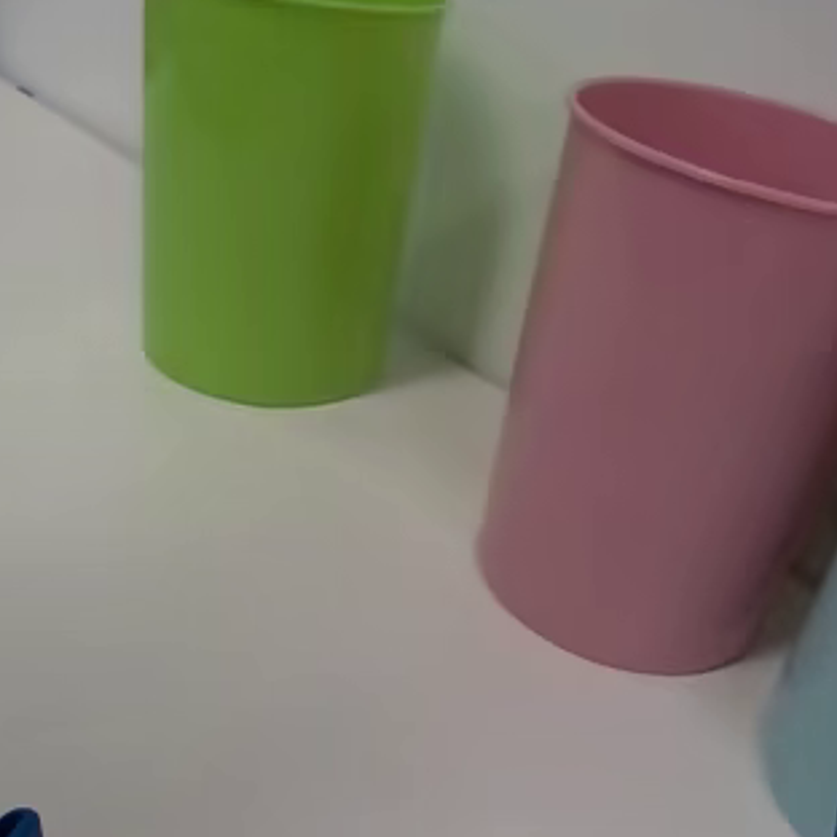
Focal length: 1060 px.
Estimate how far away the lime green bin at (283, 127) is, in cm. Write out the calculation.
True span: about 14.3 cm
Edge pixels: (145, 152), (409, 198)
Span in pixels = sqrt((409 - 145)^2 + (198 - 152)^2) = 268 px
Distance = focal length * true span / span in pixels = 1060 * 14.3 / 268 = 56.6 cm
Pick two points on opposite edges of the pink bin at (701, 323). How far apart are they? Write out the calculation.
True span: about 26.6 cm
Edge pixels: (632, 670), (783, 105)
Span in pixels = sqrt((783 - 632)^2 + (670 - 105)^2) = 585 px
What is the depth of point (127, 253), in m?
0.76
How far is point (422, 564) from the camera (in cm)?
52.1
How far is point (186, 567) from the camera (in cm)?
48.7
